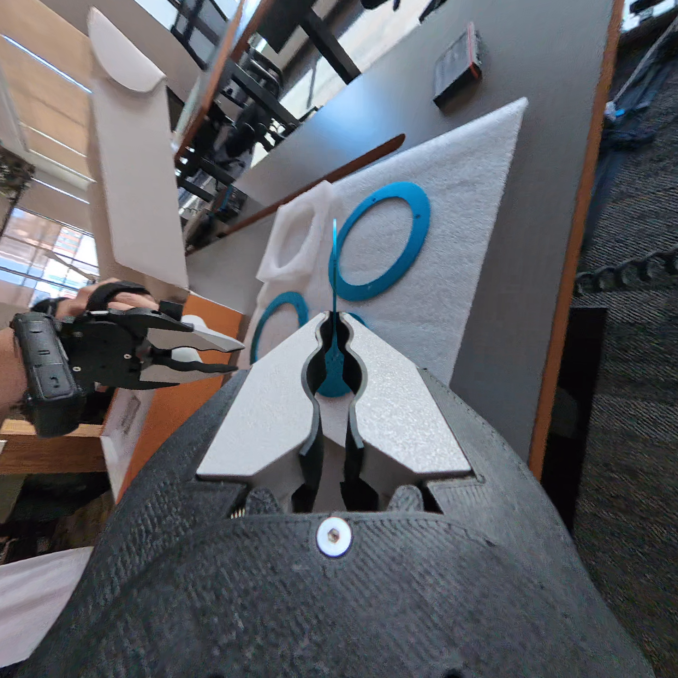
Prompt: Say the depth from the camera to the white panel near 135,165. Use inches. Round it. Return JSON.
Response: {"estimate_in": 14}

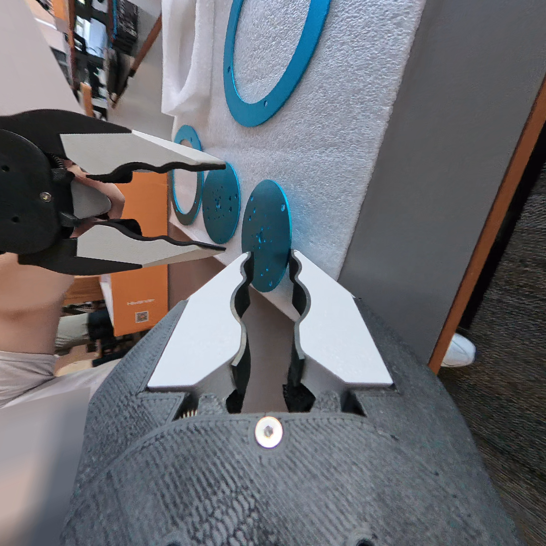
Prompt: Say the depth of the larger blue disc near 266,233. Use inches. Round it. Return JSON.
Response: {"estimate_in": 6}

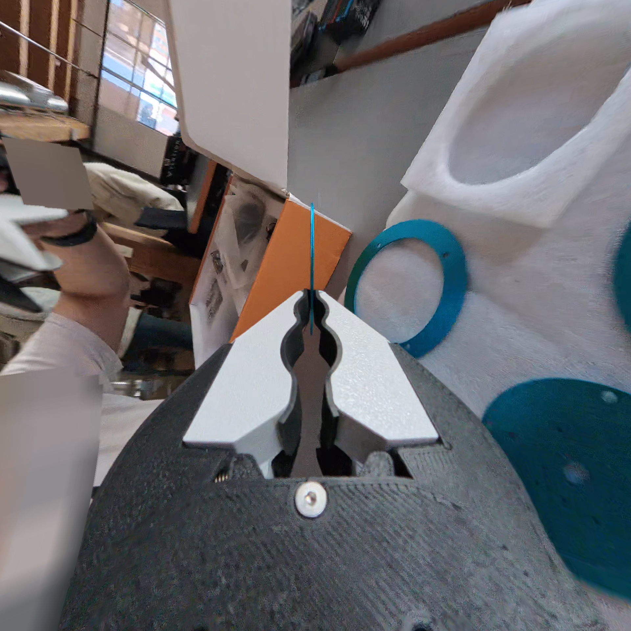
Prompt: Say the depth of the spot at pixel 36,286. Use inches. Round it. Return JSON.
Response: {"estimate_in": 56}

